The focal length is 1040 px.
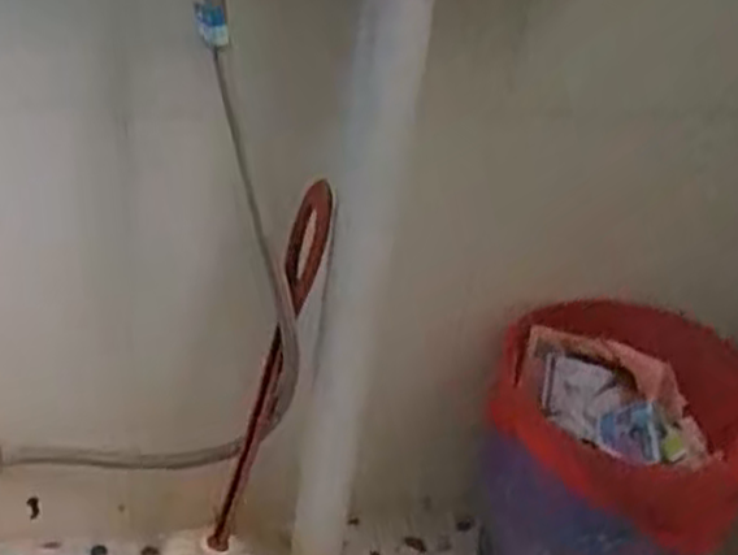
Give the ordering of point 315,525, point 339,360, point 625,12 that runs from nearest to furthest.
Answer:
point 625,12, point 339,360, point 315,525

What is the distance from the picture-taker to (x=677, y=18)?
0.778 metres

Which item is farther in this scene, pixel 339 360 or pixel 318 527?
pixel 318 527

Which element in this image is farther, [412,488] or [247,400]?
[412,488]

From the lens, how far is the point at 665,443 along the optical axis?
0.811 meters

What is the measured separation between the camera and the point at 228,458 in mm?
892

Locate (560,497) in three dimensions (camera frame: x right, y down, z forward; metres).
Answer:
(0.173, 0.199, 0.938)

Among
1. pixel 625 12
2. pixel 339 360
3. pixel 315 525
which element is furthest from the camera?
pixel 315 525

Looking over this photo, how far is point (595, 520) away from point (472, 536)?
12.2 cm

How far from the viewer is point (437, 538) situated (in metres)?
0.998

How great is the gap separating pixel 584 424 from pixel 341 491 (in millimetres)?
230

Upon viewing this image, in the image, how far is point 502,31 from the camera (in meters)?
0.735

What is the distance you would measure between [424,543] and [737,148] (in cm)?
45.9

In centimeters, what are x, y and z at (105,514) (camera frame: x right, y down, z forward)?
(-24.5, 22.0, 94.9)

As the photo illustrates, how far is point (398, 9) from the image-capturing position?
66.3 centimetres

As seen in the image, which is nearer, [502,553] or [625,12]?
[625,12]

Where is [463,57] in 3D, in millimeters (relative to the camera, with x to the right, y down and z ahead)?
(66, -155, 744)

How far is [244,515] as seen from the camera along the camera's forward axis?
2.923ft

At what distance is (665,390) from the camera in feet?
2.738

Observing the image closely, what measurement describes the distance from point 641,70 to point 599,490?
37.2cm

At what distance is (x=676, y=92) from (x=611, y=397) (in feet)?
0.812

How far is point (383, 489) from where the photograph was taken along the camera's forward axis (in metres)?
0.988

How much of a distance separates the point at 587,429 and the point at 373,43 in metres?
0.385
